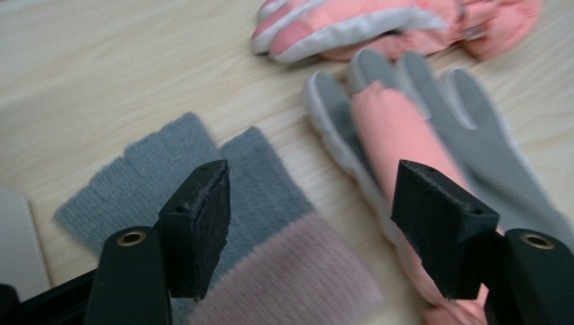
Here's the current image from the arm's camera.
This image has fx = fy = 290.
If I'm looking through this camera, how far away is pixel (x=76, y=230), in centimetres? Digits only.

15.9

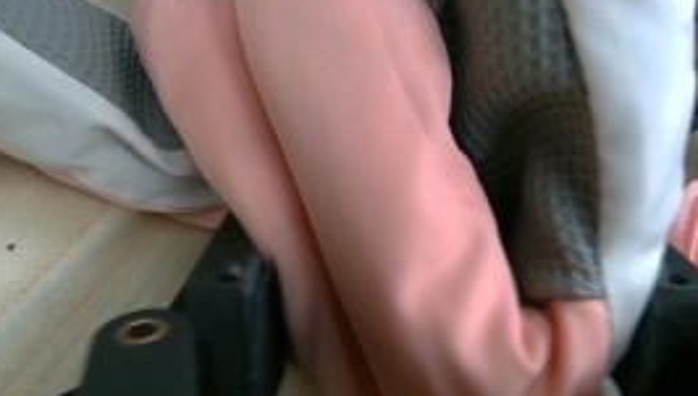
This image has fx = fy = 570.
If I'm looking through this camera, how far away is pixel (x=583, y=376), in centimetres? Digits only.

6.3

